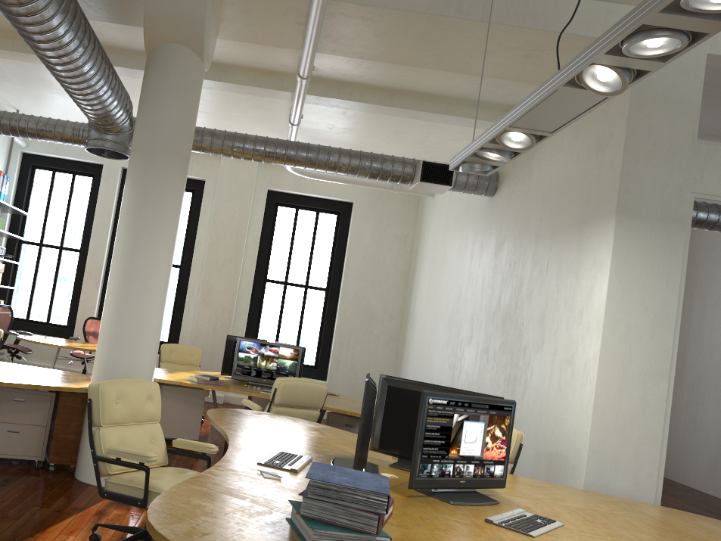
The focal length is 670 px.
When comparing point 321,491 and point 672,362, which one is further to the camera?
point 672,362

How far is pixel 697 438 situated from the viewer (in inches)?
470

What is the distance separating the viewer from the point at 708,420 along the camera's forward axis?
462 inches

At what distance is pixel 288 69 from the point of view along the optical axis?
7.75 meters

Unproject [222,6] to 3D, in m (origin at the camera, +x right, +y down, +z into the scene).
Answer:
(-1.18, -2.27, 5.67)

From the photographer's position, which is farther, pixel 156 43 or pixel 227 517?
pixel 156 43

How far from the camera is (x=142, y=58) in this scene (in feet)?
25.6

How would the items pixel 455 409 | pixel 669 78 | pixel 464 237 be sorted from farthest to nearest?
1. pixel 464 237
2. pixel 669 78
3. pixel 455 409

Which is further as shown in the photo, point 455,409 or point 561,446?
point 561,446

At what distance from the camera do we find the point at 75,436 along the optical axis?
5286mm

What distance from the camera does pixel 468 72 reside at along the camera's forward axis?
21.7ft

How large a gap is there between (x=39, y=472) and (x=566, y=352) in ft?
14.8

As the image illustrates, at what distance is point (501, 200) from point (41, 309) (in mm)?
13144

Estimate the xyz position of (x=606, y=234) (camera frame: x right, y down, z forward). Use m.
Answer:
(1.90, -0.28, 5.73)

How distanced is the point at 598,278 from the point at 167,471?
145 inches

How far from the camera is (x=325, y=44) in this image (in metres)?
6.26

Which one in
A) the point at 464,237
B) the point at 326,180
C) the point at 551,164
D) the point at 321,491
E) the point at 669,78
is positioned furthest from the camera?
the point at 326,180

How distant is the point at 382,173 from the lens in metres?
8.31

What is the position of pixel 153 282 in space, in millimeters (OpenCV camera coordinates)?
(-1696, 100, 5358)

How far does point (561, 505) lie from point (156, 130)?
13.1 feet

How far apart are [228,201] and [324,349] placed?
3.21 m

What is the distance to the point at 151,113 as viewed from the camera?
17.8 feet

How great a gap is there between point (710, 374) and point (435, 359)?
4.88m
